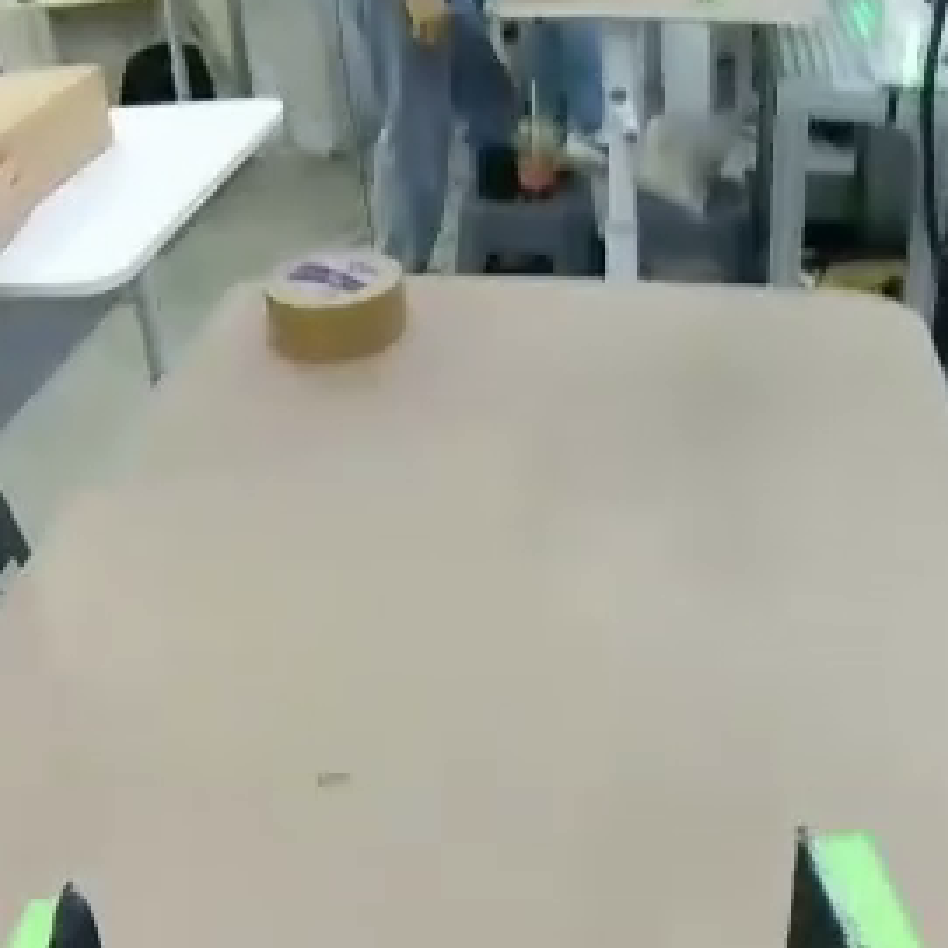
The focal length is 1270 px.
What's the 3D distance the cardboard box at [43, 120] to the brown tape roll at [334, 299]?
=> About 0.610 metres.
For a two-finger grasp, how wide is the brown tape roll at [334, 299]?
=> Maybe 0.105 metres.
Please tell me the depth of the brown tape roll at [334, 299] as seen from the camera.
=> It's about 0.955 metres away.
